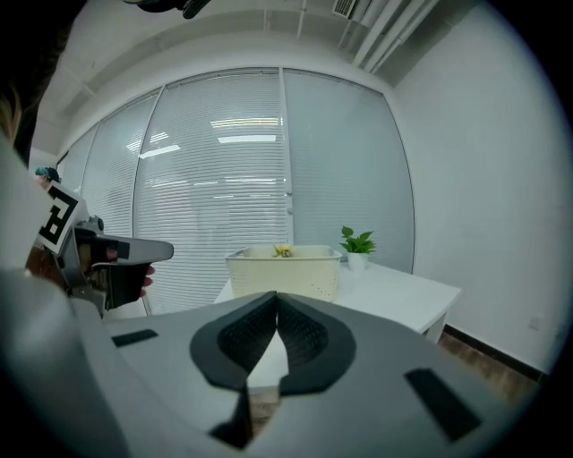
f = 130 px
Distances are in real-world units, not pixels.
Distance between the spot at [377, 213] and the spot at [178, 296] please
146.6 cm
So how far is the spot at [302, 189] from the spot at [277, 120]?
51.9 cm
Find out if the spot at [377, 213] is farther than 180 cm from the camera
No
